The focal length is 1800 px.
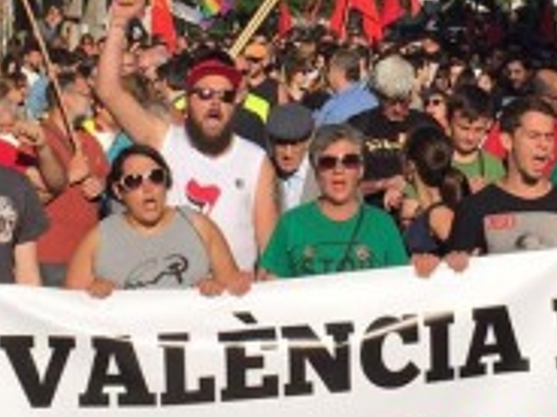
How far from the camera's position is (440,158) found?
276 inches

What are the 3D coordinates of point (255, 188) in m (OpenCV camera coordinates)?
(-0.08, -0.07, 6.54)

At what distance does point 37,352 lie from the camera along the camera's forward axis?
214 inches

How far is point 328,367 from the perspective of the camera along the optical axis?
5.60 meters

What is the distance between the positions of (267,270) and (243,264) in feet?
2.25

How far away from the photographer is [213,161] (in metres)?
6.59

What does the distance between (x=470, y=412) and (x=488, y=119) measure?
2528 mm

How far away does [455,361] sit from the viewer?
5634 millimetres

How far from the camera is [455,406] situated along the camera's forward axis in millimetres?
5629

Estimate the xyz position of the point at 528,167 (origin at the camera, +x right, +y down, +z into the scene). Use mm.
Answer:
(798, -130, 5719)

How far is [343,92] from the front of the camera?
1085 centimetres

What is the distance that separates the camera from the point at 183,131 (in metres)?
6.78

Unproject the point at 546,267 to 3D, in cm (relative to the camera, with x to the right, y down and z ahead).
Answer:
(84, 19, 564)

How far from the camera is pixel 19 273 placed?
5.49m
